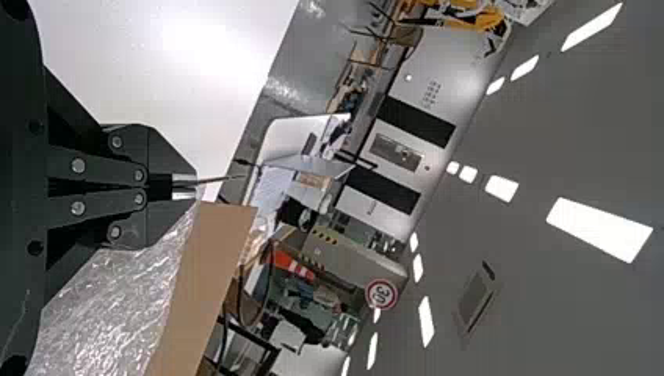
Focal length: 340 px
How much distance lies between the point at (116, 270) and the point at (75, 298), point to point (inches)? 1 inch
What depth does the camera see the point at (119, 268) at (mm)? 257 millimeters
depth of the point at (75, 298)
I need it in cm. 23 centimeters
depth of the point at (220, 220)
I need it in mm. 411 millimeters
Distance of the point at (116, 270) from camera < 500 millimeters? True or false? True
